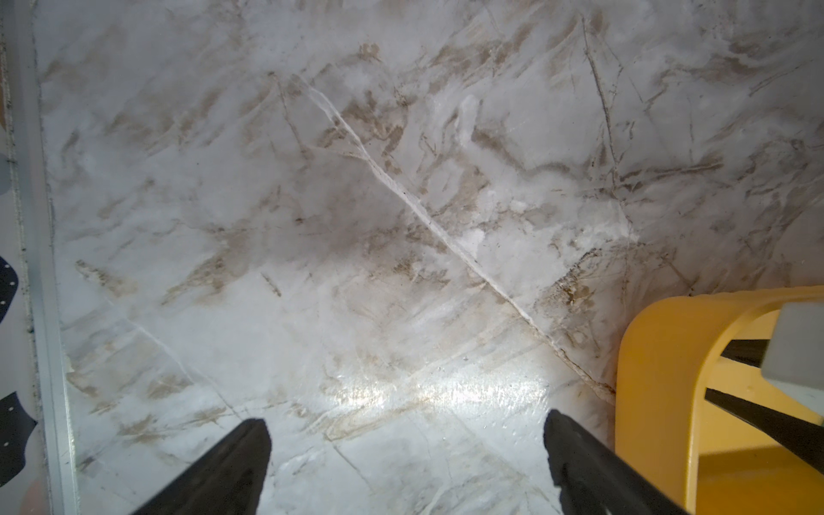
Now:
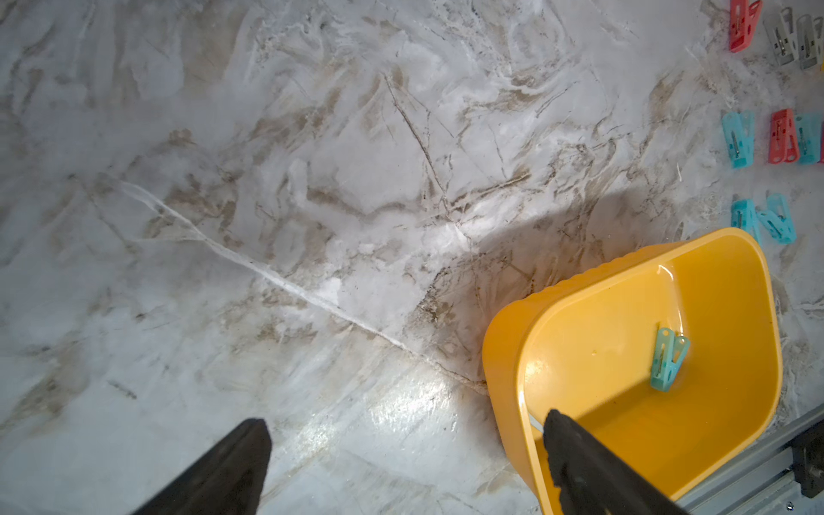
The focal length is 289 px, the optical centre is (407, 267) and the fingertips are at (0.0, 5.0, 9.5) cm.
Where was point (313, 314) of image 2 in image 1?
[450, 261]
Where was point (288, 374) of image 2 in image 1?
[413, 314]
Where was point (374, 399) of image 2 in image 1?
[489, 367]
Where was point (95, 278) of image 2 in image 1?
[271, 174]
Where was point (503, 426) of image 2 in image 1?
[624, 443]
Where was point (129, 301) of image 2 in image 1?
[293, 204]
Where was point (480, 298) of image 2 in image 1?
[627, 292]
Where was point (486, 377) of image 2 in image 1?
[612, 381]
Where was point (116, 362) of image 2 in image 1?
[272, 257]
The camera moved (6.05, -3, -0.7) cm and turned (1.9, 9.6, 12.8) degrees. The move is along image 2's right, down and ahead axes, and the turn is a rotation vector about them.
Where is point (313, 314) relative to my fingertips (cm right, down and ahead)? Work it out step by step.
Same point in image 1: (450, 261)
Lens distortion: small
Without the rotation = (450, 261) rotated by (-1.9, -9.6, -12.8) degrees = (400, 267)
Disparity in x = 400 − 313 = 87 px
Pixels from centre = 400 − 407 = -7 px
Depth = (focal length × move right − pixels from centre × move ahead) / disparity = (289 × 6.05 − (-7) × (-0.7)) / 87 = (1748.45 − 4.9) / 87 = 1743.55 / 87 = 20.0 cm
Right of the camera ≈ -6.5 cm
Down from the camera ≈ 3.1 cm
Offset = (right, down, depth) − fingertips = (-6.5, 3.1, 20.0) − (0.0, 5.0, 9.5) = (-6.5, -1.9, 10.5) cm
Between the fingers? no
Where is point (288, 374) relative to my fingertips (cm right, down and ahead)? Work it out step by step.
Same point in image 1: (413, 314)
Lens distortion: small
Without the rotation = (413, 314) rotated by (-1.9, -9.6, -12.8) degrees = (376, 327)
Disparity in x = 376 − 288 = 88 px
Pixels from centre = 376 − 407 = -31 px
Depth = (focal length × move right − pixels from centre × move ahead) / disparity = (289 × 6.05 − (-31) × (-0.7)) / 88 = (1748.45 − 21.7) / 88 = 1726.75 / 88 = 19.6 cm
Right of the camera ≈ -8.1 cm
Down from the camera ≈ 6.8 cm
Offset = (right, down, depth) − fingertips = (-8.1, 6.8, 19.6) − (0.0, 5.0, 9.5) = (-8.1, 1.8, 10.1) cm
Between the fingers? no
